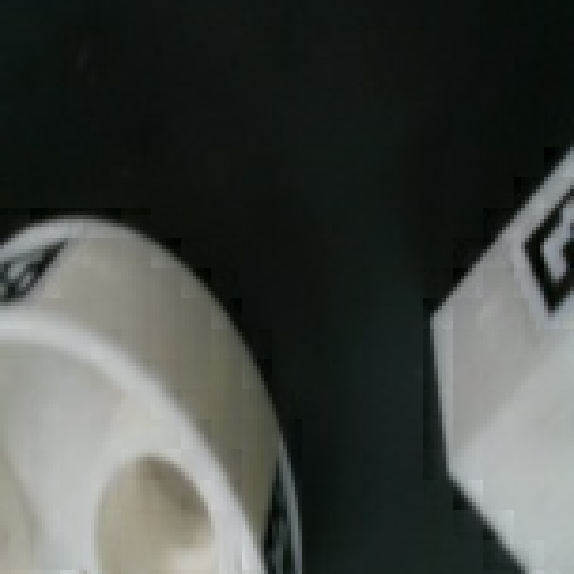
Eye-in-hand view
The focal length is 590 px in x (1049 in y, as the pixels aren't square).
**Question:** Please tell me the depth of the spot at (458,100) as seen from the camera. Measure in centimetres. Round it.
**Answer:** 12 centimetres from the camera.

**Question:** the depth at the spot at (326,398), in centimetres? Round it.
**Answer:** About 14 centimetres from the camera.

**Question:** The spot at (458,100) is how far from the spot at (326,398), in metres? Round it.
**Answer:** Just about 0.05 metres.

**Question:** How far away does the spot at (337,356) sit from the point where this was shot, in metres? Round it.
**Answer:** It's roughly 0.14 metres from the lens.

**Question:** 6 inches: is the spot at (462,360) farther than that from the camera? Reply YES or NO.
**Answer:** NO

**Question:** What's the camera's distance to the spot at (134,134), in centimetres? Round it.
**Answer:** The camera is 13 centimetres from the spot at (134,134).

